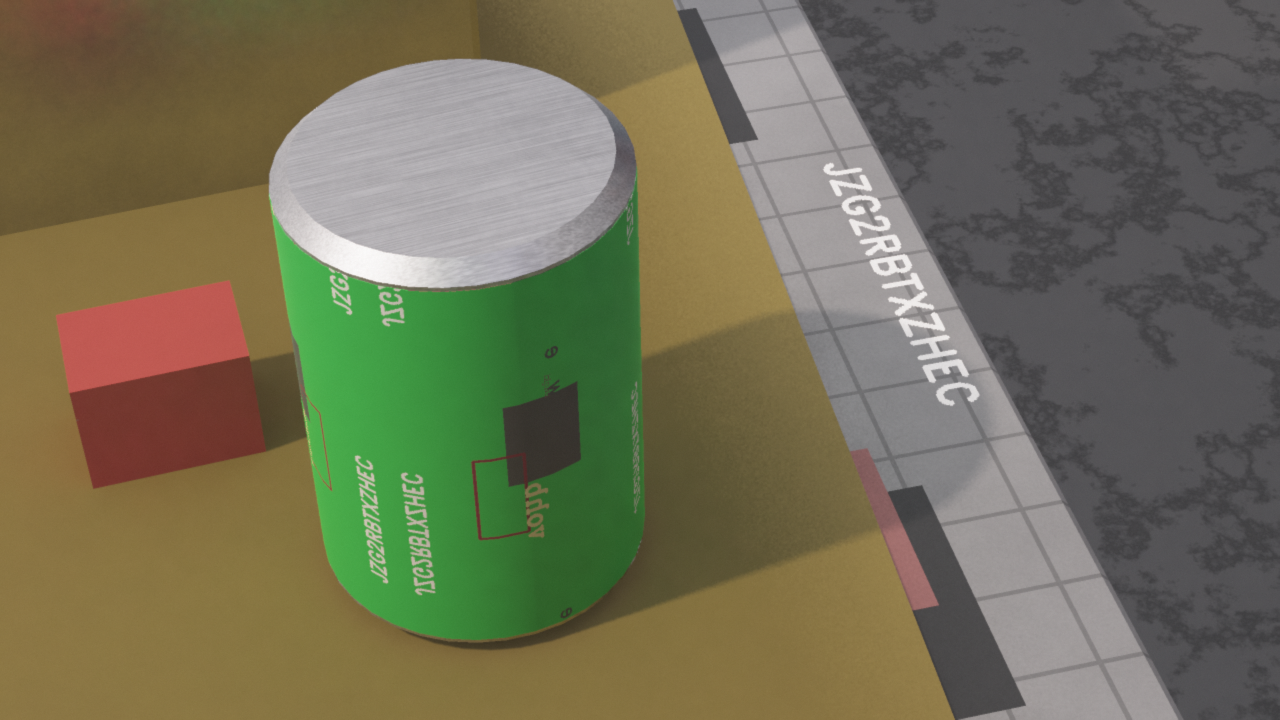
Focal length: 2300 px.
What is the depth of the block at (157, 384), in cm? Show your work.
Actual size: about 4.1 cm
Edge pixels: (72, 402), (250, 366)
Size in pixels = sqrt((250 - 72)^2 + (402 - 366)^2) = 182 px
Distance = focal length * actual size / size in pixels = 2300 * 4.1 / 182 = 51.8 cm
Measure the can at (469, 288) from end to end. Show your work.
Actual size: about 12.6 cm
Edge pixels: (434, 61), (524, 635)
Size in pixels = sqrt((524 - 434)^2 + (635 - 61)^2) = 581 px
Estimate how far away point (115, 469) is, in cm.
54.5
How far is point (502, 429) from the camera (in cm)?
46.3
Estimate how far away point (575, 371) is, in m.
0.462
